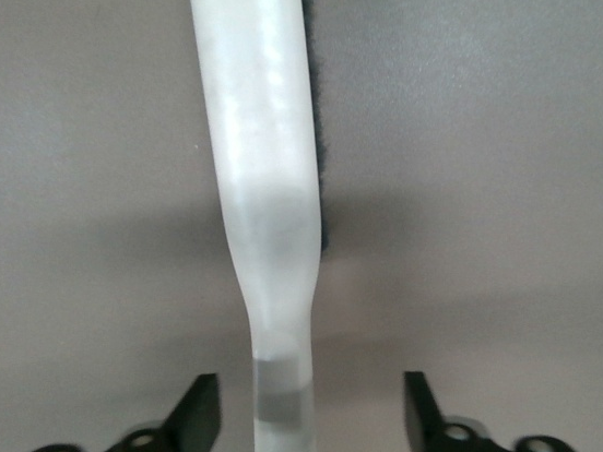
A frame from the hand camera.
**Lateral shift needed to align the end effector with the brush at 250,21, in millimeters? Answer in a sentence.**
The lateral shift required before the jaws line up with the brush at 250,21 is 22 mm to the left.

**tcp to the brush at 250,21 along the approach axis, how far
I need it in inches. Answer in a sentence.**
Measured along the approach axis, the fingertips are short of the brush at 250,21 by 0.3 in.

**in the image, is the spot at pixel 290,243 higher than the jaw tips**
Yes.

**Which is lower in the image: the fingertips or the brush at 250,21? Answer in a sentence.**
In the image, the fingertips appear lower than the brush at 250,21.

